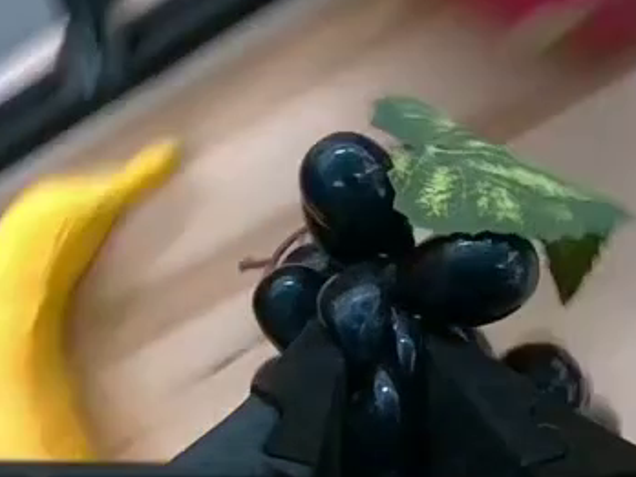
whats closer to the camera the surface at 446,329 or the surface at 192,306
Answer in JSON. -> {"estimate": "surface at 446,329"}
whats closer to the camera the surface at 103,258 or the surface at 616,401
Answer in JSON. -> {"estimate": "surface at 616,401"}
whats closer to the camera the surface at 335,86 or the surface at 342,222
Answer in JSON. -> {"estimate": "surface at 342,222"}
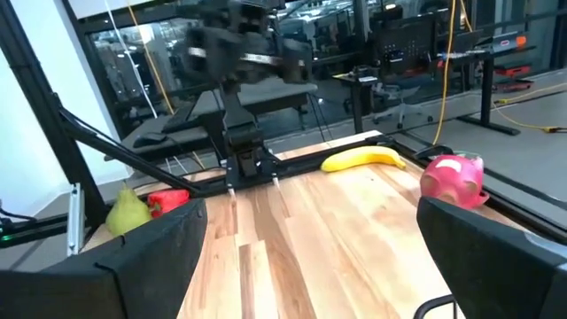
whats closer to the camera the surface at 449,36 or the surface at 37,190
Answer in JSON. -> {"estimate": "surface at 449,36"}
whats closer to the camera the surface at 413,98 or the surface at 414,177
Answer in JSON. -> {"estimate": "surface at 414,177"}
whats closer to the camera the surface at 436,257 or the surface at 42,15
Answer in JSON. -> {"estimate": "surface at 436,257"}
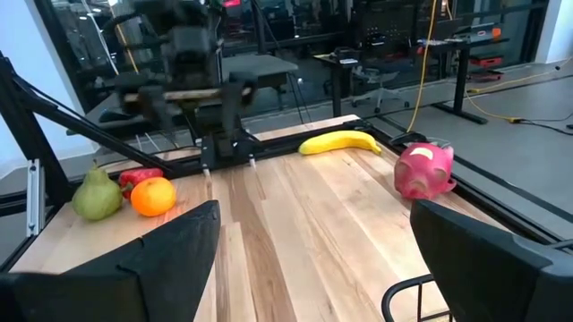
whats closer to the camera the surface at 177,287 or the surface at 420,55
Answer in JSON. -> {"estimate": "surface at 177,287"}
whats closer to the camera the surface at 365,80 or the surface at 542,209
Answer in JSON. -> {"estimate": "surface at 542,209"}
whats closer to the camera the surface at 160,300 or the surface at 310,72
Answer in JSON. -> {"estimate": "surface at 160,300"}
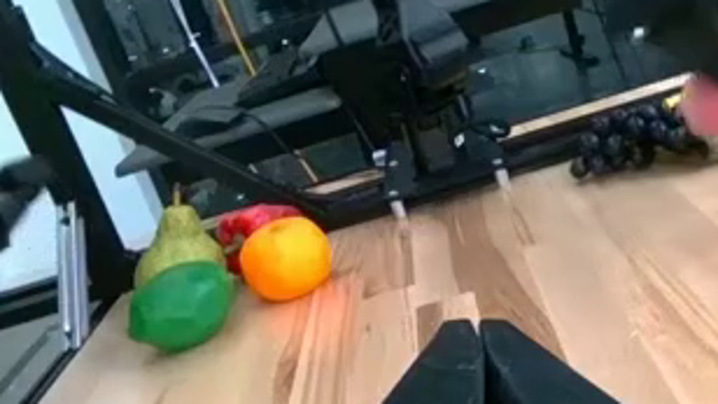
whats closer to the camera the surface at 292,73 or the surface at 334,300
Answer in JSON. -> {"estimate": "surface at 334,300"}
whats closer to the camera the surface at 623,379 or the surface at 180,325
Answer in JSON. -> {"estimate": "surface at 623,379"}
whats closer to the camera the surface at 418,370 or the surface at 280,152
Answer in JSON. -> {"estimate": "surface at 418,370"}
